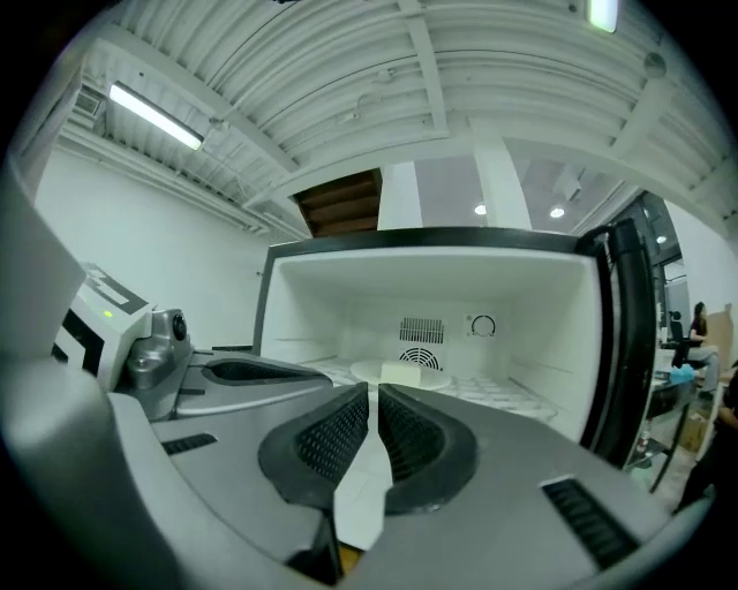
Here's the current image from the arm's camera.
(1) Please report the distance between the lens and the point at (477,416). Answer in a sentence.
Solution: Relative to the camera, the point at (477,416) sits at a depth of 5.6 cm.
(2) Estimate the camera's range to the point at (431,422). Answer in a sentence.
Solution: The distance between the lens and the point at (431,422) is 5.9 cm.
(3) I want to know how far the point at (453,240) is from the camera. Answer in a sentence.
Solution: The z-distance from the camera to the point at (453,240) is 18.5 cm.
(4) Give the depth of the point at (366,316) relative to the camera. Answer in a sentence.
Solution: The camera sees the point at (366,316) at a depth of 42.5 cm.
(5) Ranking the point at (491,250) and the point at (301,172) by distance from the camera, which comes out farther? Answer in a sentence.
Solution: As for the point at (491,250) and the point at (301,172), the farther away is the point at (301,172).
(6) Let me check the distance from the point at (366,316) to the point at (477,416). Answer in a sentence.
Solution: The straight-line distance between the point at (366,316) and the point at (477,416) is 37.3 cm.
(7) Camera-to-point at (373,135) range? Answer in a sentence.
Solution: Along the camera's viewing axis, the point at (373,135) is 232.9 cm out.
